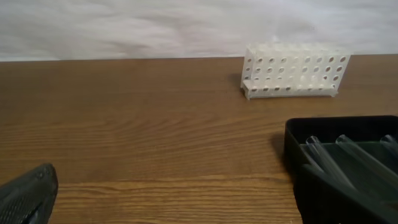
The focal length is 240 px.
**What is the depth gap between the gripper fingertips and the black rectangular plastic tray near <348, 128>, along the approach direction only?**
about 9.2 inches

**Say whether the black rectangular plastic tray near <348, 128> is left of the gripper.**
no

